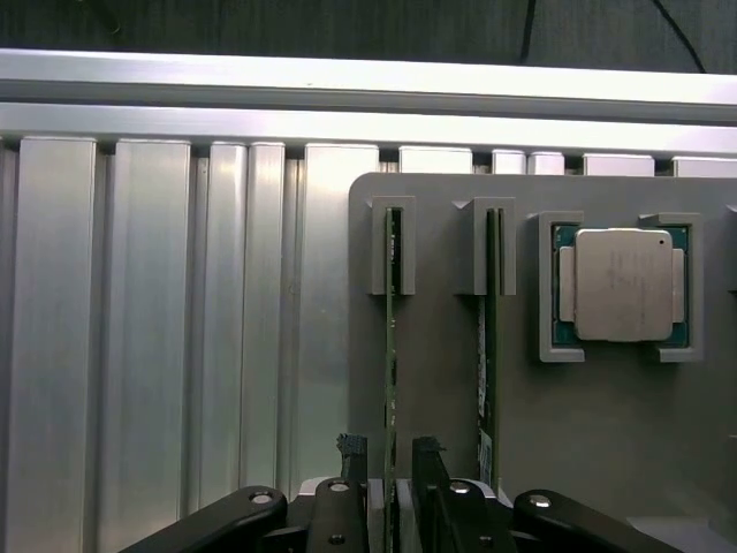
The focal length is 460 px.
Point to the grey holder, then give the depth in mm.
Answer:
(443, 370), 181 mm

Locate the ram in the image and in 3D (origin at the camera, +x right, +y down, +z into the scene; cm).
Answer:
(392, 335), at (0.9, 2.0, 16.6)

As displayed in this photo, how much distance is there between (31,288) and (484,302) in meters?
0.184

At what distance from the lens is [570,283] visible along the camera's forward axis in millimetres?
172

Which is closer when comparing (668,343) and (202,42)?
(668,343)

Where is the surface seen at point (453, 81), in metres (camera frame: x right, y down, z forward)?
(0.037, -0.086, 0.194)

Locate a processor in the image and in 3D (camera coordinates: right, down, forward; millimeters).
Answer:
[622, 286], at (97, 2, 171)

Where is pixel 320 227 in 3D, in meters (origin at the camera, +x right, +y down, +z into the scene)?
(-0.019, -0.023, 0.189)

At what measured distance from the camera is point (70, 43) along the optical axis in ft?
3.330

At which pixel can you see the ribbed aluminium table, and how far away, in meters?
(151, 345), 0.187 meters

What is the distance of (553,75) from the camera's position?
0.196 m

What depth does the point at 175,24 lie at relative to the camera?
102.5 centimetres

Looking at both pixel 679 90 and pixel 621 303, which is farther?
pixel 679 90

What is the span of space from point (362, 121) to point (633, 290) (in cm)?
12.8

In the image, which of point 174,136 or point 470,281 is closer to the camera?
point 470,281

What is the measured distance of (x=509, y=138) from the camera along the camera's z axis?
194 millimetres

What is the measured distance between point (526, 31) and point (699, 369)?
1064mm

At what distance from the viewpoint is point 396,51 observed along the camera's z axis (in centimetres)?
104.4

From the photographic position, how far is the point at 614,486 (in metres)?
0.183

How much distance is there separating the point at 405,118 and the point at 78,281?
0.503ft

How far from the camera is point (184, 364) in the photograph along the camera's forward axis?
18.7 centimetres
